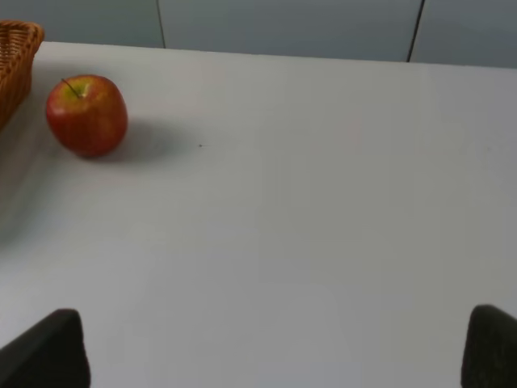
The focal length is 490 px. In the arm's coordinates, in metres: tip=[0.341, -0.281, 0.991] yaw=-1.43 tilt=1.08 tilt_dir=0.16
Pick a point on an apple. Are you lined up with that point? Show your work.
Apple: pixel (86, 113)
Where the gripper would land if it went straight down: below the image
Offset right in the image ≈ -0.168 m
Offset up in the image ≈ 0.320 m
Image right, in the arm's axes = (cos(yaw), sin(yaw)) = (cos(-1.43), sin(-1.43)) = (0.140, -0.990)
Image up, in the arm's axes = (-sin(yaw), cos(yaw)) = (0.990, 0.140)
Move = offset right * image right + offset up * image up = -0.168 * (0.140, -0.990) + 0.320 * (0.990, 0.140) = (0.293, 0.211) m
Target = tip + move = (0.341, -0.281) + (0.293, 0.211) = (0.634, -0.070) m
Distance to move = sqrt(0.293^2 + 0.211^2) = 0.361 m
Lined up (within 0.02 m)? 0.361 >= 0.02, so no
